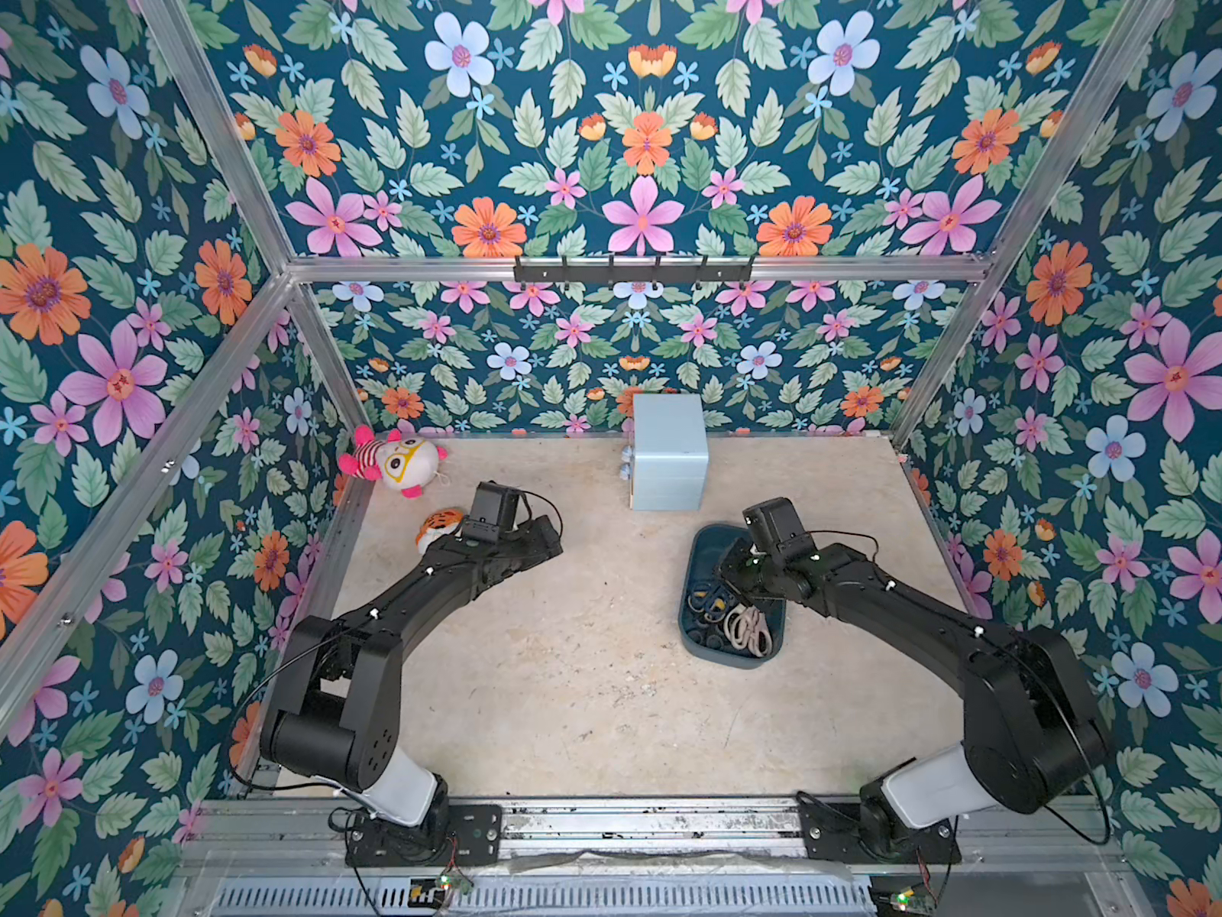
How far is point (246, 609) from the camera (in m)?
0.887
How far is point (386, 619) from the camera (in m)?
0.508
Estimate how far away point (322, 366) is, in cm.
108.9
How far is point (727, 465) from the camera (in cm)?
118.7
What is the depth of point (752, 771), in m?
0.808
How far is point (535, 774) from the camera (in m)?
0.809
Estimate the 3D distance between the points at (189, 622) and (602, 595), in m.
0.610
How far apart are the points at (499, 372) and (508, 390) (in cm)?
4.6
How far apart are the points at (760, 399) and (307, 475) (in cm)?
92.7
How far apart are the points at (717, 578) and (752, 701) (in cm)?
21.7
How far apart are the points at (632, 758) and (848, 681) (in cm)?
36.6
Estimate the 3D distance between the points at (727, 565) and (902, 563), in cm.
44.6
